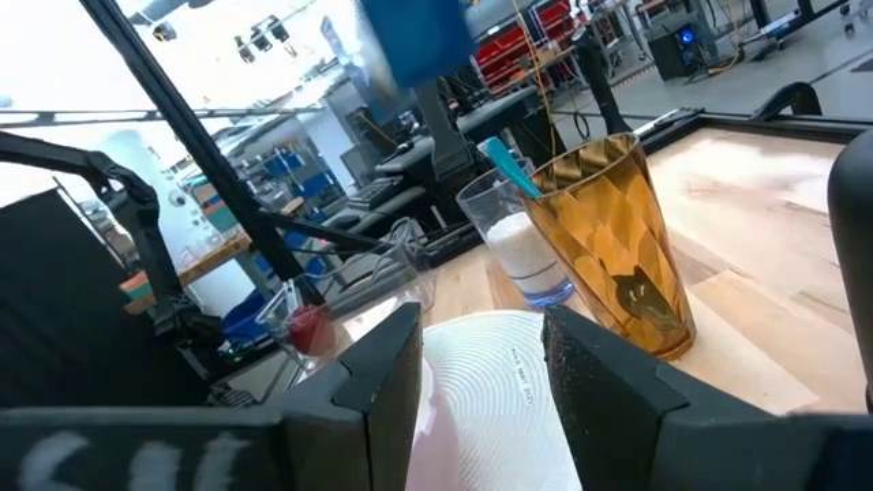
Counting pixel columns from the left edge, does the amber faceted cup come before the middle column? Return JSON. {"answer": "no"}
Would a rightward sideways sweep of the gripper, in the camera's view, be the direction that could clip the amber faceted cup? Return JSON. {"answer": "yes"}
